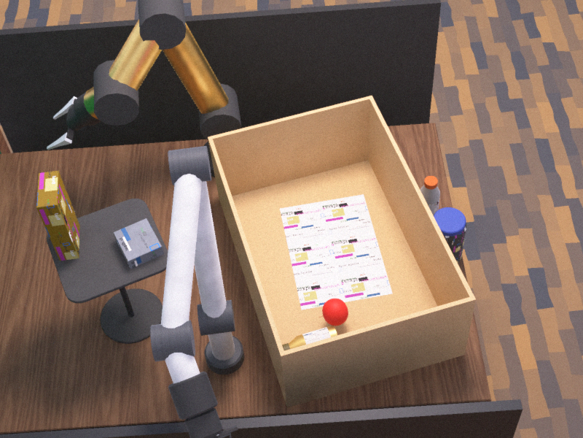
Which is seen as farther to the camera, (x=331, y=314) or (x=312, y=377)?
(x=331, y=314)

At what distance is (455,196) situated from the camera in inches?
127.91

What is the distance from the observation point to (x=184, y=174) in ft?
5.291

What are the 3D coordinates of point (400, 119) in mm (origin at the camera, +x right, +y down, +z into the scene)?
(305, -279, 2531)

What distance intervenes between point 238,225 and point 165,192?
16.44 inches

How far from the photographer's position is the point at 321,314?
2.026 metres

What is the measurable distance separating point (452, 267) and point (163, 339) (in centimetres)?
62.5

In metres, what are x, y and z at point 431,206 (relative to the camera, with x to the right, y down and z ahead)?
(0.325, -0.028, 2.104)

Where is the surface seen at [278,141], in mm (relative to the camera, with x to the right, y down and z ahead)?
(-32, -183, 2147)

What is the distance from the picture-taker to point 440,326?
1.818 meters

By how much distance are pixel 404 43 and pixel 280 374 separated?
949 millimetres

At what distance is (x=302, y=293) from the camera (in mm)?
2062

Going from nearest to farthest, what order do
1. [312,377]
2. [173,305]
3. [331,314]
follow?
1. [173,305]
2. [312,377]
3. [331,314]

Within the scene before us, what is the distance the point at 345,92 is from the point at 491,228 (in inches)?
38.57

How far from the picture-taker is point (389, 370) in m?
1.900

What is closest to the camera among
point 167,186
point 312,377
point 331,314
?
point 312,377

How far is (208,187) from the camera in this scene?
2.274 metres

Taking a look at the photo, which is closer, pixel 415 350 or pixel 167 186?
pixel 415 350

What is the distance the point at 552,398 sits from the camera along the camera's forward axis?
275.2 cm

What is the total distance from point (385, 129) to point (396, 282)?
1.146ft

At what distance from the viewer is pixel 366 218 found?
7.164 ft

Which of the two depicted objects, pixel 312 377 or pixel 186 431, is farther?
pixel 312 377

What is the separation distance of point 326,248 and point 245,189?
0.267m
